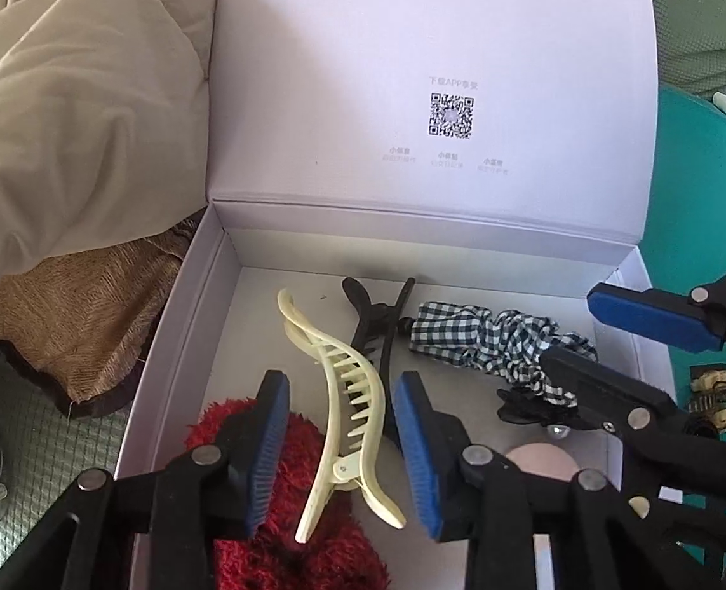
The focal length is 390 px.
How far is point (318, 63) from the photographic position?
0.150m

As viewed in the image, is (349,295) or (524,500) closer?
(524,500)

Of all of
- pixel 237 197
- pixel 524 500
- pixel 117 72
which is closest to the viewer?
pixel 524 500

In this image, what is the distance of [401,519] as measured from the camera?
0.117 meters

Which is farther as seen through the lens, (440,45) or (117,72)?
(440,45)

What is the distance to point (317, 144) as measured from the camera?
16.4 centimetres

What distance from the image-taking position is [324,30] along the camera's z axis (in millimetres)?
144

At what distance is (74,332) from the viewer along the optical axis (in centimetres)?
16.9

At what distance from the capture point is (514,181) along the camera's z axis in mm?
163

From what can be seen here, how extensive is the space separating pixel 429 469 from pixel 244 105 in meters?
0.163

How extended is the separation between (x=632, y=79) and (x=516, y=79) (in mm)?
67

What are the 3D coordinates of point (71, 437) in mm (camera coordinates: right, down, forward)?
(-164, 84, 166)

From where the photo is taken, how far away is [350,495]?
15.5 cm

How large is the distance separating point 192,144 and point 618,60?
20.6 centimetres

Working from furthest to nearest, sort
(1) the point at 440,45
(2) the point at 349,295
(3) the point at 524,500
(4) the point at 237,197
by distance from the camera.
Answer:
1. (2) the point at 349,295
2. (4) the point at 237,197
3. (1) the point at 440,45
4. (3) the point at 524,500

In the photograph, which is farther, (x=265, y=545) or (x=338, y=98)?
(x=338, y=98)

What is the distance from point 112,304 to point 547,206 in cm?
22.6

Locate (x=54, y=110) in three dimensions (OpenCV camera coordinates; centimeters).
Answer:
(-9.0, -5.3, 7.8)

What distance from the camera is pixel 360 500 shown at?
0.161 metres

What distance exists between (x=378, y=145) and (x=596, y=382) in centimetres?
12.8

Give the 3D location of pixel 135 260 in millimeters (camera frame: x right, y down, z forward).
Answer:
(-120, -17, 181)

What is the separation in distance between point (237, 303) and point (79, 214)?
110 millimetres

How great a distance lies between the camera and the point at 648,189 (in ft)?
0.515
